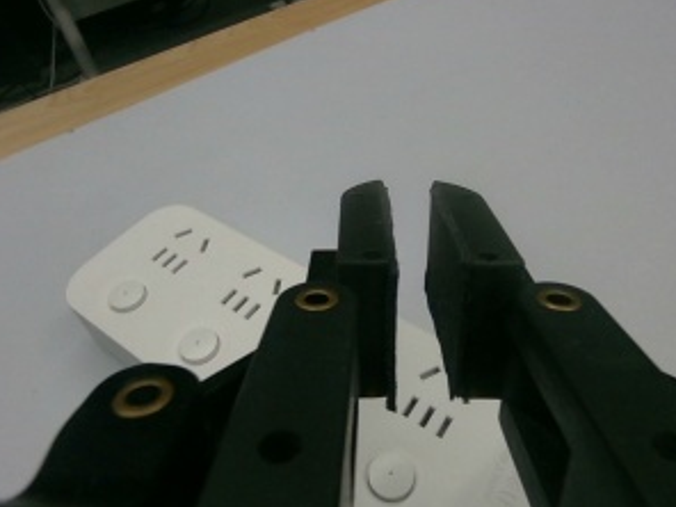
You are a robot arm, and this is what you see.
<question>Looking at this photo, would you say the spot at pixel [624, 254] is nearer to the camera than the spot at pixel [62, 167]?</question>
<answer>yes</answer>
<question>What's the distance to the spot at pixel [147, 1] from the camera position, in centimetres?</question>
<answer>roughly 167.7 cm</answer>
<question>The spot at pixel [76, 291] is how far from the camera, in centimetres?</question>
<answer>roughly 21.0 cm</answer>
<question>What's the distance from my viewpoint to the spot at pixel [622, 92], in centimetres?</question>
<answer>roughly 32.3 cm</answer>
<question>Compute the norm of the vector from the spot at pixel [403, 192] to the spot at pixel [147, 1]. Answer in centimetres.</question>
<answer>roughly 174.7 cm</answer>
